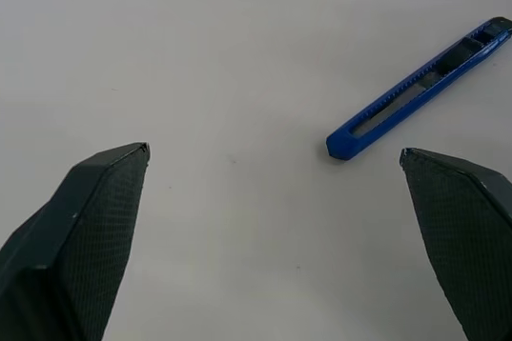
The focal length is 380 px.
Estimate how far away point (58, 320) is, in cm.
6.0
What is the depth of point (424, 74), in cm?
17.9
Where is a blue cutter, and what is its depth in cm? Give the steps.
Position in the image: (436, 75)
Opposite edges: (411, 74), (430, 99)
Apparent span = sqrt((430 - 411)^2 + (99 - 74)^2) = 31 px
Physical span: about 1.5 cm
Distance = focal length * physical span / apparent span = 380 * 1.5 / 31 = 18.4 cm
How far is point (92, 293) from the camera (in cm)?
6.7
